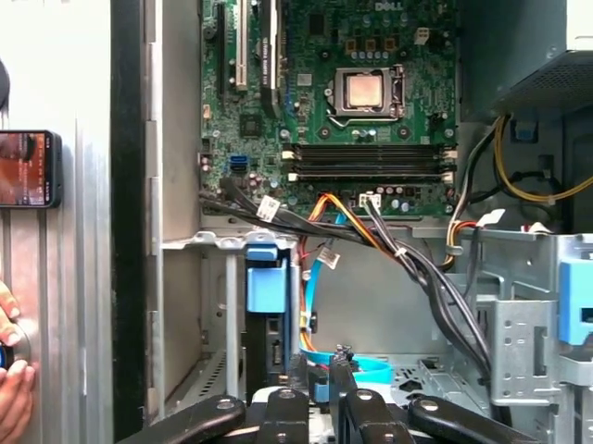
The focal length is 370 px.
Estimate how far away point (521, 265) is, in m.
0.240
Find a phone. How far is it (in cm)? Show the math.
Position in the image: (27, 170)
Edge pixels: (31, 130), (31, 207)
Size in the image = 207 − 130 = 77 px
Actual size ≈ 7.7 cm
Distance from the camera = focal length × actual size / size in the image = 370 × 7.7 / 77 = 37.0 cm
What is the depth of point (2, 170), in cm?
36.6
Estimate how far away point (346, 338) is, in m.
0.372
